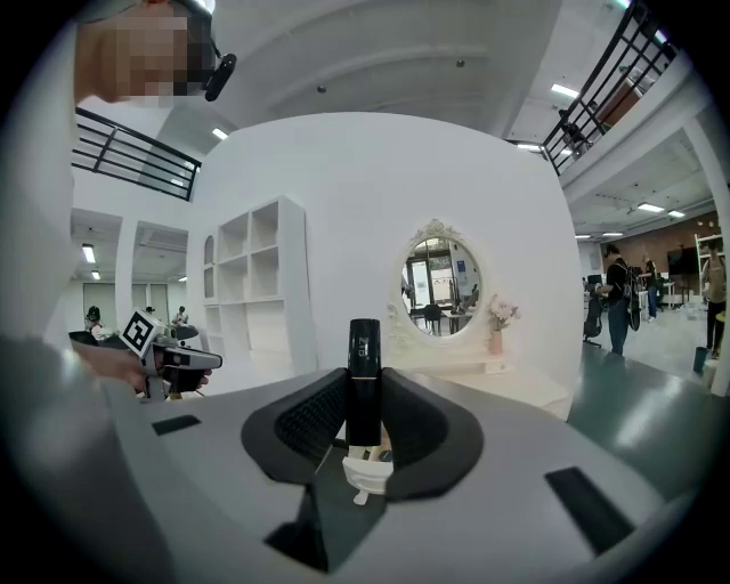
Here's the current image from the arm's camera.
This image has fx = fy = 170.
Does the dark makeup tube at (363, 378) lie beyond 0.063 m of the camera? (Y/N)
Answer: Y
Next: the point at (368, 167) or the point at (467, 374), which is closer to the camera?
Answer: The point at (467, 374), it seems.
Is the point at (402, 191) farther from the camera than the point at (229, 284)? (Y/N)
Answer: N
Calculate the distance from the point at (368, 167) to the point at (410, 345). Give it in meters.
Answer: I'd say 1.138 m.
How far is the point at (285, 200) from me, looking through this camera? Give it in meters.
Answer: The point at (285, 200) sits about 0.959 m away.
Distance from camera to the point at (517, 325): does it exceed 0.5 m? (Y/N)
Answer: Y
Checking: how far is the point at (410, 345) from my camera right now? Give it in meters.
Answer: Roughly 0.931 m from the viewpoint.
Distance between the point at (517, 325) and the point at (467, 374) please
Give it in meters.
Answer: approx 0.391 m
